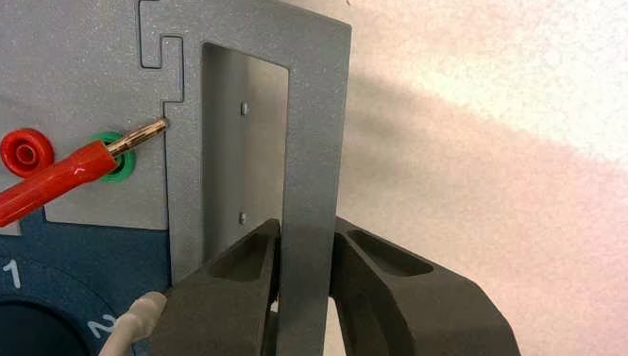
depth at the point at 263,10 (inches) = 3.7
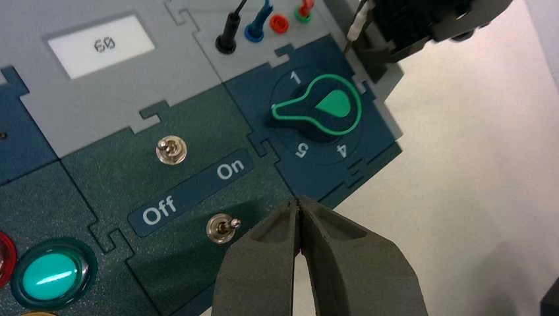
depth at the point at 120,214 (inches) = 5.9
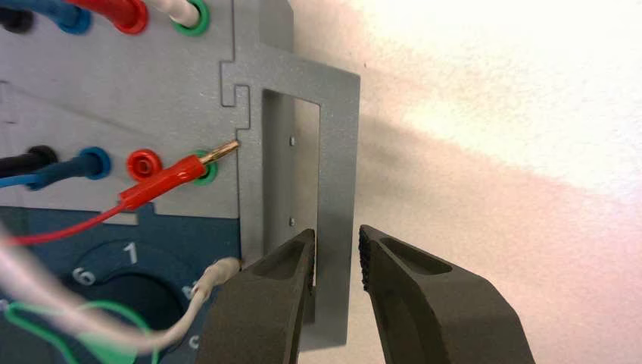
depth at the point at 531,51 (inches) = 7.1
